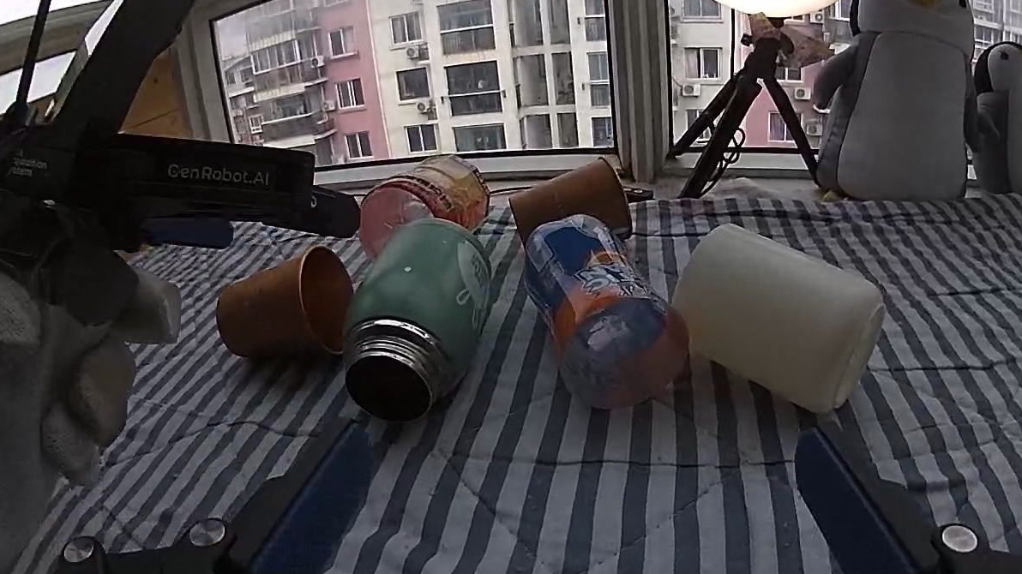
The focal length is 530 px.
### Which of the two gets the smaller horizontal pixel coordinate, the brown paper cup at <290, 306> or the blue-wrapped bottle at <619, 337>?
The brown paper cup

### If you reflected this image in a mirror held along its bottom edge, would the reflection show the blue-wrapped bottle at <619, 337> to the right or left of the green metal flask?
Right

